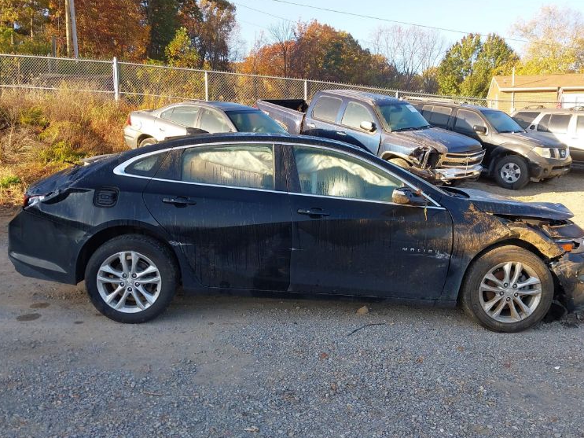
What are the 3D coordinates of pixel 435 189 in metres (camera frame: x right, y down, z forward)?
(1.23, -0.25, 4.55)

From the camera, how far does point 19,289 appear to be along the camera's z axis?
17.1 ft

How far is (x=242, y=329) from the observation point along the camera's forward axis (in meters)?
4.44

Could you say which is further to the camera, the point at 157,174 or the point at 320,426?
the point at 157,174

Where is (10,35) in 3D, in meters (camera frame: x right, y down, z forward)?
(-14.45, -9.41, 27.51)

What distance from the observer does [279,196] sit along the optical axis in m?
4.44

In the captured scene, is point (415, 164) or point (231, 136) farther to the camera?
point (415, 164)

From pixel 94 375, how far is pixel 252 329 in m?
1.31

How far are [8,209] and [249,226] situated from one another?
547 cm

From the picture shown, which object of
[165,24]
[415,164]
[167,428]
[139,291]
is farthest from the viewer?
[165,24]

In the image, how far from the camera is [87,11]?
32.0 m

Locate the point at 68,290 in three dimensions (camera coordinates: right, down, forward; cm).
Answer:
(-216, 69, 518)

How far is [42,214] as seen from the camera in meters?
4.48

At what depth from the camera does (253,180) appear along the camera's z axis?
453 centimetres

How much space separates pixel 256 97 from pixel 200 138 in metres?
13.3

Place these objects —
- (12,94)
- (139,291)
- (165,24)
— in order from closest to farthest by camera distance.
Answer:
(139,291) → (12,94) → (165,24)

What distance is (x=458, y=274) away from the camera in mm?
4408

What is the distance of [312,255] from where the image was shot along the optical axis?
438 centimetres

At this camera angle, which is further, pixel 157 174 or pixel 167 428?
pixel 157 174

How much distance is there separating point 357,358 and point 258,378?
30.5 inches

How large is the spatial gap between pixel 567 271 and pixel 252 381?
110 inches

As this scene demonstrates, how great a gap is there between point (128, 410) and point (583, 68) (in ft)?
208

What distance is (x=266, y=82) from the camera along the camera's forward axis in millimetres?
17497
